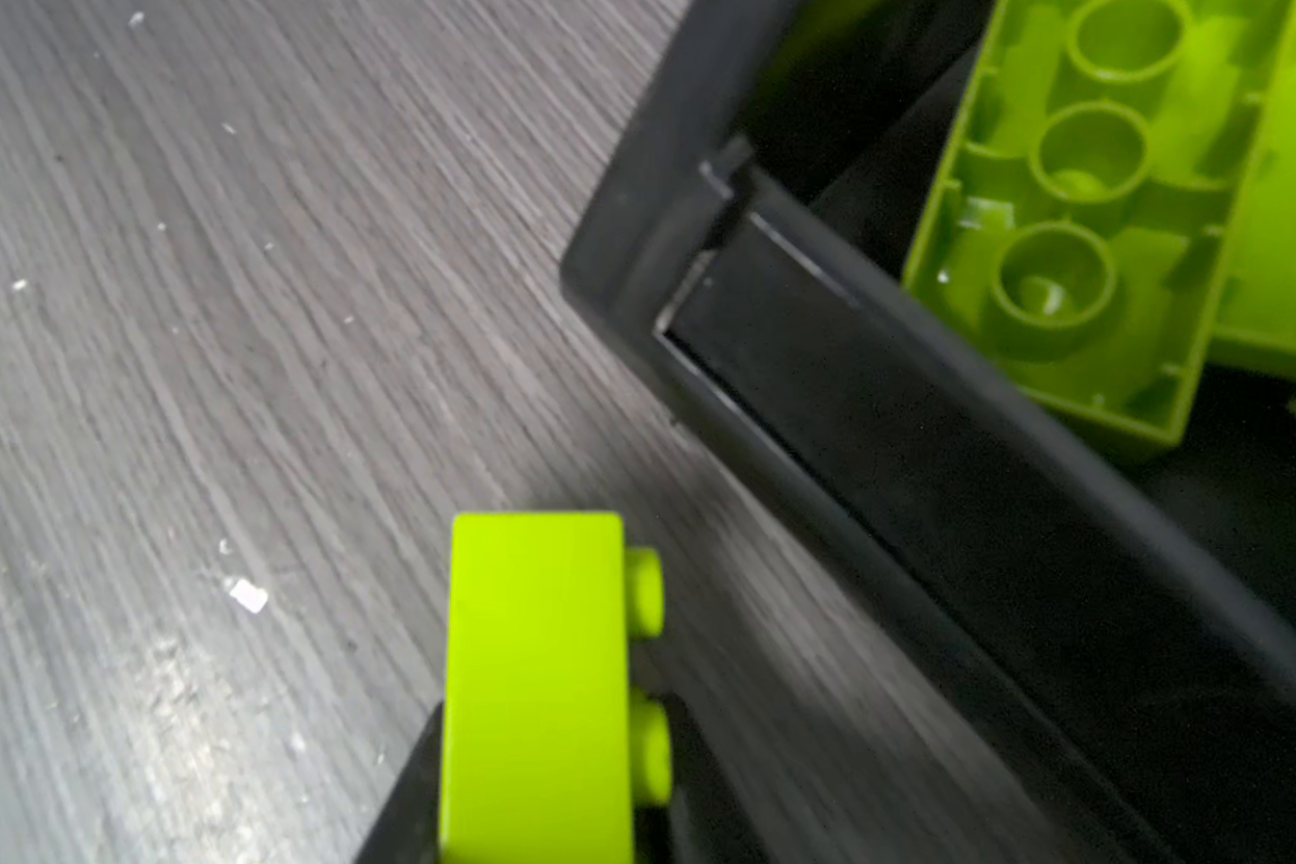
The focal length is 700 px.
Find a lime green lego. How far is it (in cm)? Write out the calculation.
Position in the image: (535, 708)
Edges: (441, 731), (669, 731)
Apparent span = 669 - 441 = 228 px
Actual span: about 2.4 cm
Depth = focal length * actual span / apparent span = 700 * 2.4 / 228 = 7.4 cm
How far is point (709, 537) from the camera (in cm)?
10.7
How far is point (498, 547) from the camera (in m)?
0.078
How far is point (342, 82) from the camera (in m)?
0.140
